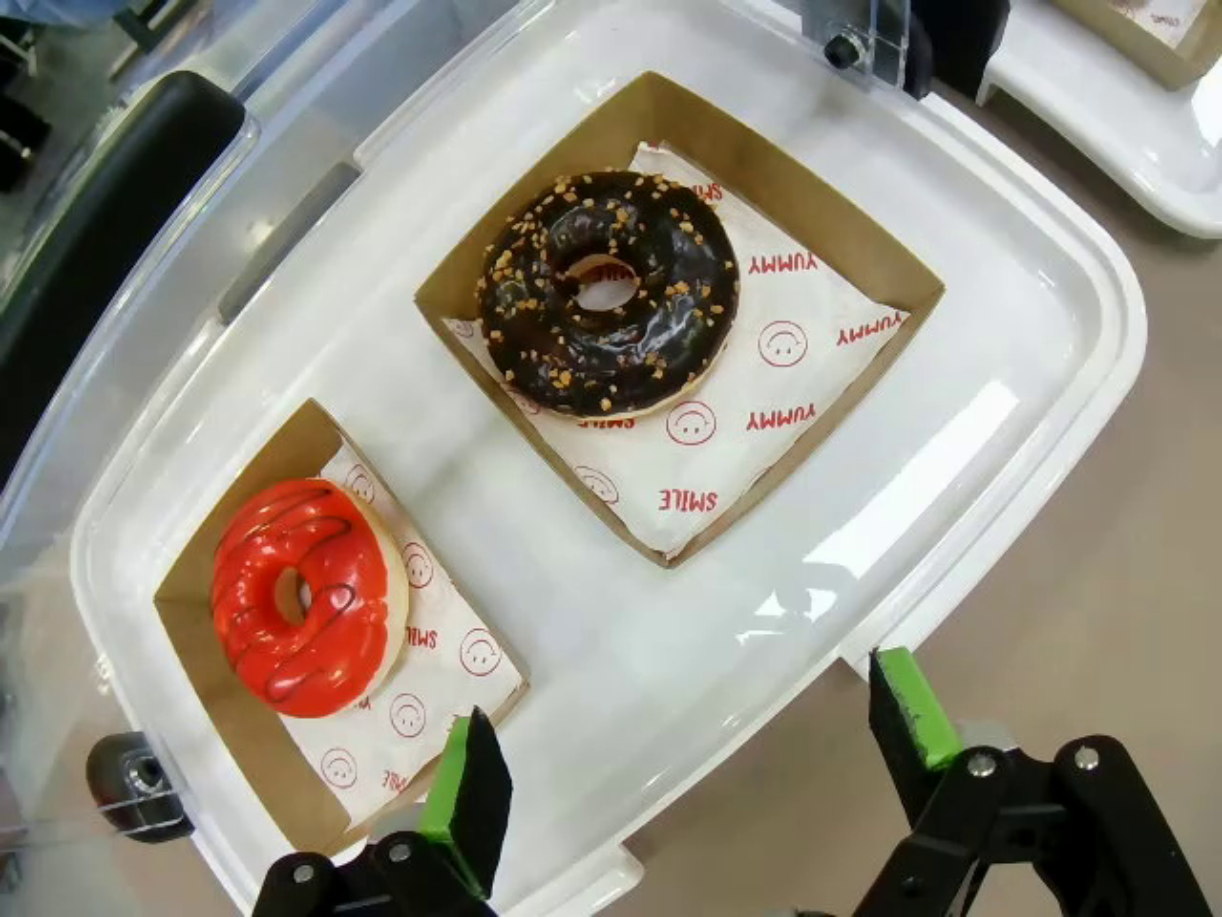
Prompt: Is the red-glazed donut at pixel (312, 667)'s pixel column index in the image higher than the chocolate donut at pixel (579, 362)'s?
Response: no

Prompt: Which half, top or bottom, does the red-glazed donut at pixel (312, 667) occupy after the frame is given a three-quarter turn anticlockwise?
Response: top

